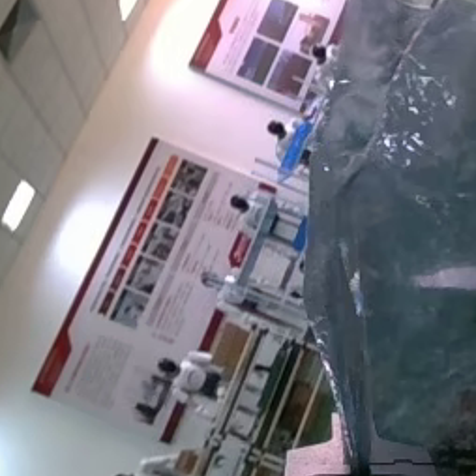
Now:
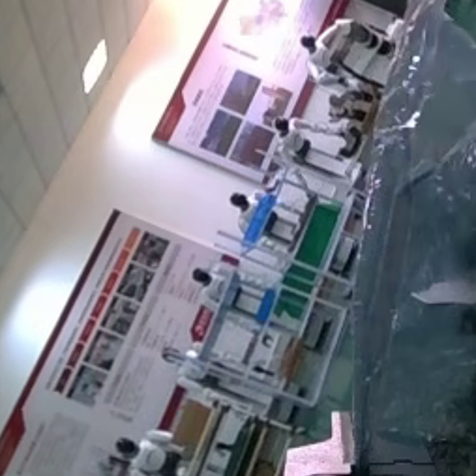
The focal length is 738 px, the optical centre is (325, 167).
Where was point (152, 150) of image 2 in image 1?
[189, 78]
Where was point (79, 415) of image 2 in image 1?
[123, 336]
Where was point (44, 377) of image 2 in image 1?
[88, 300]
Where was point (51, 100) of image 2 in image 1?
[88, 27]
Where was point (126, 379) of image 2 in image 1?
[167, 303]
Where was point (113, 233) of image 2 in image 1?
[152, 161]
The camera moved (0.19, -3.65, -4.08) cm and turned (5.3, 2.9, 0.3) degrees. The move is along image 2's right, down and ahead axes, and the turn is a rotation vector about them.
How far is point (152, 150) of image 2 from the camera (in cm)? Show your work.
Same point in image 1: (189, 78)
Lens distortion: small
Corrected for the turn = (189, 78) rotated by (-5.3, -2.9, -0.3) degrees = (151, 147)
Parallax in y = 147 - 150 = -3 px, too small to triangulate
Depth by eye ~ 845.2 cm
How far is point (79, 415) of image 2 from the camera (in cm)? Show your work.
Same point in image 1: (123, 336)
Lens distortion: small
Corrected for the turn = (123, 336) rotated by (-5.3, -2.9, -0.3) degrees = (77, 414)
Parallax in x = 77 - 79 = -2 px, too small to triangulate
Depth by eye ~ 750.8 cm
